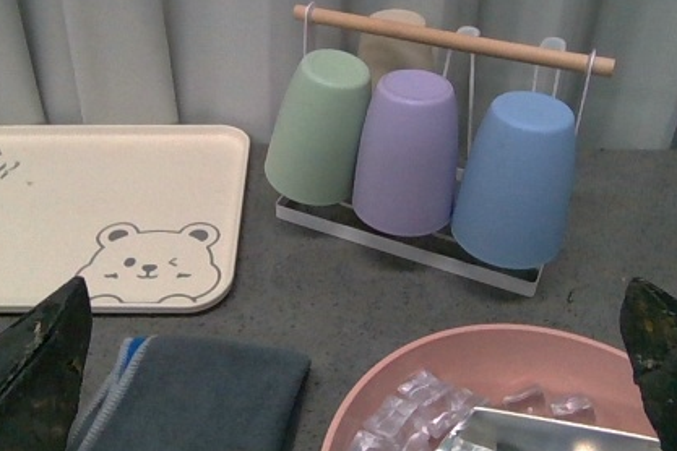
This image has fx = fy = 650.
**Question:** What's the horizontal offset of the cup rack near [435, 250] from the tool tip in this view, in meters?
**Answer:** Lining my fingers up with the cup rack near [435, 250] takes a sideways move of 0.107m right.

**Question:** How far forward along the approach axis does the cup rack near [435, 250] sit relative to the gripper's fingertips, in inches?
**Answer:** In the pointing direction, the distance still to close between the jaws and the cup rack near [435, 250] is 13.0in.

